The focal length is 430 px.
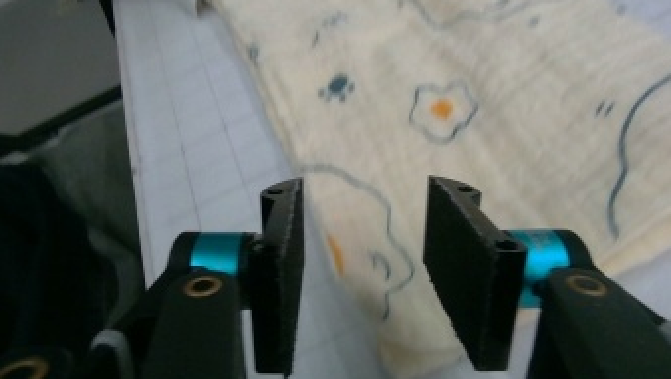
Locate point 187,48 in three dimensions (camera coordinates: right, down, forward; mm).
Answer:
(-91, -87, 263)

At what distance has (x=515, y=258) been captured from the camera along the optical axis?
0.233 ft

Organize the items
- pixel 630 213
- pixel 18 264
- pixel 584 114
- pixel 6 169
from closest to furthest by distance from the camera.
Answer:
pixel 630 213, pixel 584 114, pixel 18 264, pixel 6 169

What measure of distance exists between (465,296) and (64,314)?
0.26m

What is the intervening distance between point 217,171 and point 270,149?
1.05 inches

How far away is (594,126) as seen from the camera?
15.9 cm

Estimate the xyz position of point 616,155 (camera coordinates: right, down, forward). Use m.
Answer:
(0.096, -0.012, 0.151)

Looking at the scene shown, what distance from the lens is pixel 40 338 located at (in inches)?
9.13

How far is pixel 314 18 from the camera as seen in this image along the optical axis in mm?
245

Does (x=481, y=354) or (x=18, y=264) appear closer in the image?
(x=481, y=354)

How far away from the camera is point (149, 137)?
0.729 feet

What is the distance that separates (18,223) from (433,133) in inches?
10.85

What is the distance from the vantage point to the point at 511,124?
16.9 cm

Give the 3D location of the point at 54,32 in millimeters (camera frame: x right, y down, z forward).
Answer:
(-1197, -668, 1797)

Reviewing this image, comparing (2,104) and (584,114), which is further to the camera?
(2,104)

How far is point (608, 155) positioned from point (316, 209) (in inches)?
4.13

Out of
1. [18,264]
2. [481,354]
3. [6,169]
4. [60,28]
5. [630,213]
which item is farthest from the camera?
[60,28]

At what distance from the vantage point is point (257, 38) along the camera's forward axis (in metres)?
0.25

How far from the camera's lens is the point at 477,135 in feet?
0.56

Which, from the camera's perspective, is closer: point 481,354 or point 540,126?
point 481,354

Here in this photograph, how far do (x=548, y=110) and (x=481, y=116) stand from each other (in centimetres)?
2.5

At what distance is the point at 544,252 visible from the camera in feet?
0.25

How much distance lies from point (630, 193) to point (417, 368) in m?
0.09
